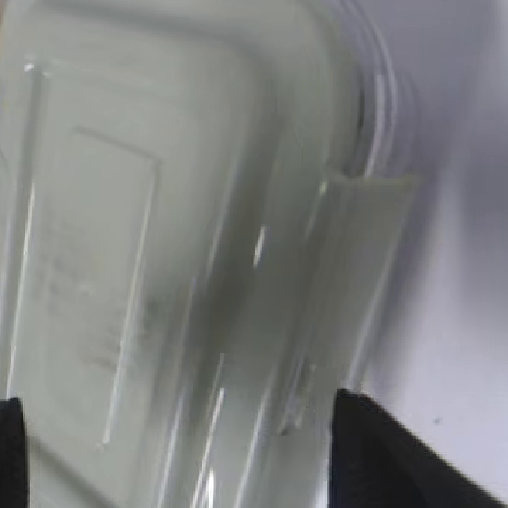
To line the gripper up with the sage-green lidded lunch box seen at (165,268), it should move zero centimetres left and two centimetres up.
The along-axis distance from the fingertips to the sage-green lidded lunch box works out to three centimetres.
